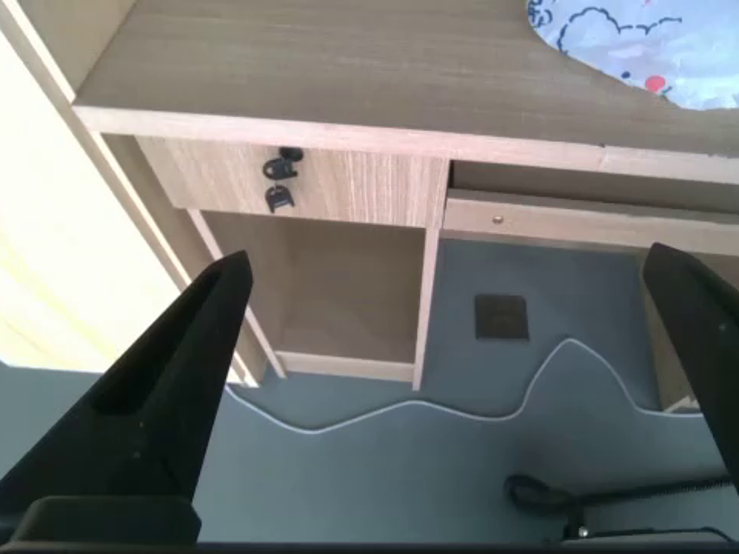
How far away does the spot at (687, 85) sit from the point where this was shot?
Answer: around 17in
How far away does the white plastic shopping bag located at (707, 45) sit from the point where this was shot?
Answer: around 16in
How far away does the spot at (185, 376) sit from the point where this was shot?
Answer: around 4in
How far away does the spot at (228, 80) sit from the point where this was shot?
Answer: around 18in
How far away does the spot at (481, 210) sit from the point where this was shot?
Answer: around 21in
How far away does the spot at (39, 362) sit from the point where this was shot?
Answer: around 40in
